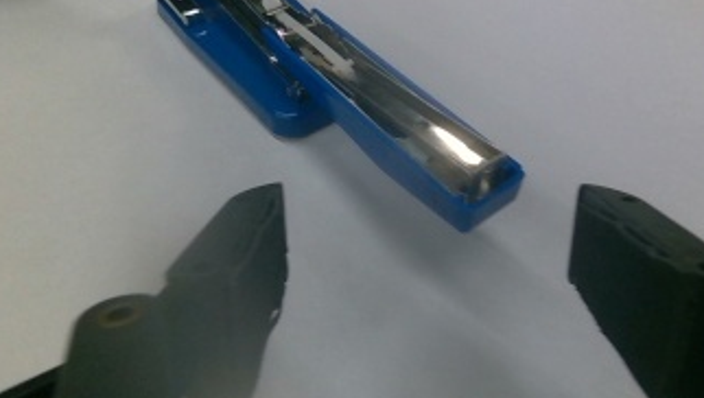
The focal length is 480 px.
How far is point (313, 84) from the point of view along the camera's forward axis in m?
0.169

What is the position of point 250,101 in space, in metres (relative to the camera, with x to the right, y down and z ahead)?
(-0.041, -0.040, 0.196)

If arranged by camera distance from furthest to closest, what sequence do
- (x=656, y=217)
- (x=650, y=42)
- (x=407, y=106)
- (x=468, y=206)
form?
(x=650, y=42), (x=407, y=106), (x=468, y=206), (x=656, y=217)

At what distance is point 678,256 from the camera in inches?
2.67

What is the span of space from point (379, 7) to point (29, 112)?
6.59 inches

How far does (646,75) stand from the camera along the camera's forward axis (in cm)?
20.6

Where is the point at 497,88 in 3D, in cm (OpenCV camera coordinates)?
(6.4, -4.9, 20.5)

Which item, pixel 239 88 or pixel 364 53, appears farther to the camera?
pixel 239 88

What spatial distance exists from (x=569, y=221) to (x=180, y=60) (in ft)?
0.601

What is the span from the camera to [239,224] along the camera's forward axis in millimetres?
83

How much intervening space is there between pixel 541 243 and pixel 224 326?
119 mm

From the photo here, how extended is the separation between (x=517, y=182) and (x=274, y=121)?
0.098 metres

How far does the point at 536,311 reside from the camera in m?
0.141

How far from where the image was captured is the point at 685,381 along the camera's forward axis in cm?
6.7

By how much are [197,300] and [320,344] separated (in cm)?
7.8

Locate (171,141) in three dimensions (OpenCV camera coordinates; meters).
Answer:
(-0.071, -0.023, 0.192)

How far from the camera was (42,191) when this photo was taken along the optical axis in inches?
7.07

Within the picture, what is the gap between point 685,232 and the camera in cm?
7.4

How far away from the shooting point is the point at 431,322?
141 millimetres

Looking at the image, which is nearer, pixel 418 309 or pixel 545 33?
pixel 418 309

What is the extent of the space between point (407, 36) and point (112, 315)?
200 millimetres

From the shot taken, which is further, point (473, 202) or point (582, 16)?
point (582, 16)

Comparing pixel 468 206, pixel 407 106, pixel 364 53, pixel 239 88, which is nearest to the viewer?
pixel 468 206
